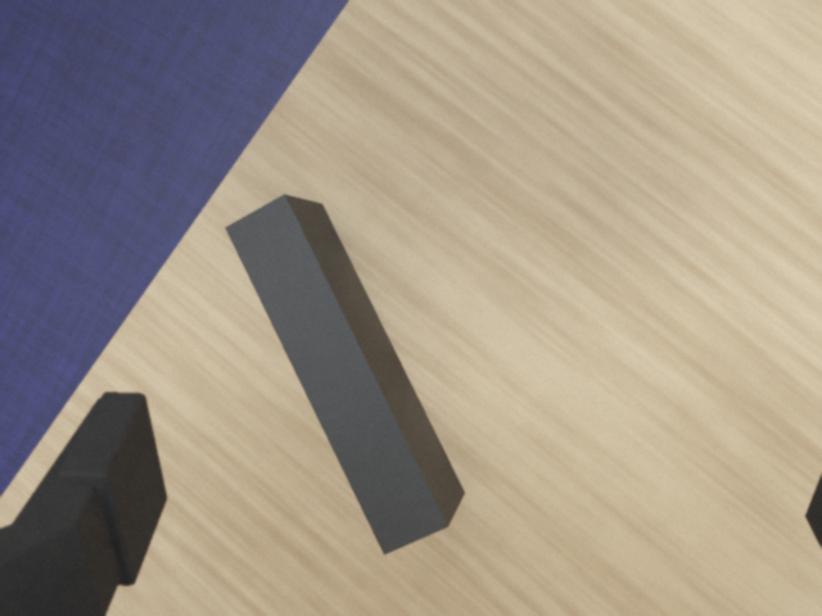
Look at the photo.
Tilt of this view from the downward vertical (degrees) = 12
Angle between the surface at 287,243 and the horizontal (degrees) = 0
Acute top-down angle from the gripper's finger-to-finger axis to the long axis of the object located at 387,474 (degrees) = 62
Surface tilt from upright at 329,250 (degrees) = 0
